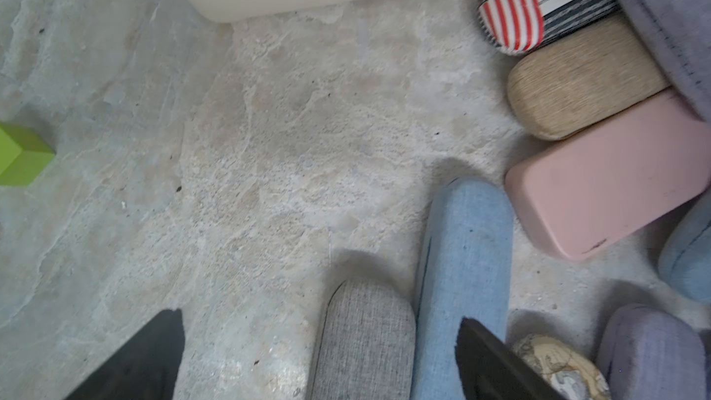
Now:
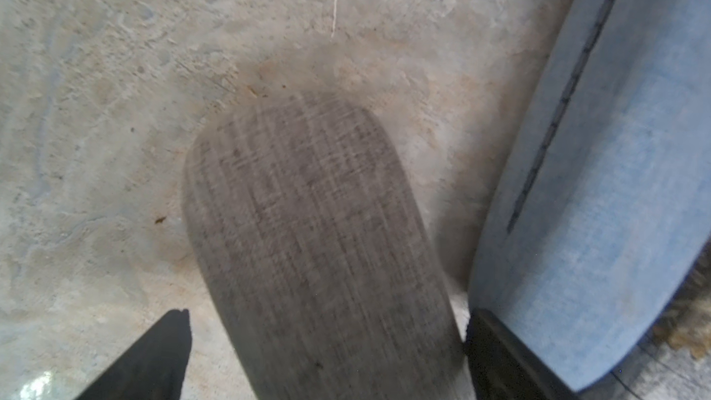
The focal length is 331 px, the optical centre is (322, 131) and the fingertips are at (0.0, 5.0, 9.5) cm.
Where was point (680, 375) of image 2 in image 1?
out of view
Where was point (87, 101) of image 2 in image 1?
[228, 306]
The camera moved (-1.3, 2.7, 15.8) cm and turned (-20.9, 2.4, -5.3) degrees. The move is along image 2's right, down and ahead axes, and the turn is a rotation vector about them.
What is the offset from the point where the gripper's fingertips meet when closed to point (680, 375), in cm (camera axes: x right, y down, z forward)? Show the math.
In image 1: out of view, so can't triangulate
Depth ≈ 10.3 cm
Right of the camera ≈ 11.2 cm
Down from the camera ≈ 7.1 cm
Offset = (right, down, depth) − fingertips = (11.2, 7.1, 10.3) − (0.0, 5.0, 9.5) = (11.2, 2.1, 0.8) cm
Is that point where the fingertips would close? no
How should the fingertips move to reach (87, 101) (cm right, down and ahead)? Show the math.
In image 1: (228, 306)
Lens distortion: small
Corrected for the turn = (228, 306) rotated by (20.9, -2.4, 5.3) degrees = (215, 164)
Parallax in x = 215 − 87 = 128 px
Pixels from centre = 215 − 322 = -107 px
Depth = (focal length × move right − pixels from centre × move ahead) / parallax = (331 × (-1.3) − (-107) × 15.8) / 128 = (-430.3 − (-1690.6)) / 128 = 1260.3 / 128 = 9.8 cm
Right of the camera = (x − centre x) × depth / focal length = (87 − 322) × 9.8 / 331 = -7.0 cm
Down from the camera = (y − centre y) × depth / focal length = (101 − 131) × 9.8 / 331 = -0.9 cm
Offset = (right, down, depth) − fingertips = (-7.0, -0.9, 9.8) − (0.0, 5.0, 9.5) = (-7.0, -5.9, 0.3) cm
Is that point where the fingertips would close? no
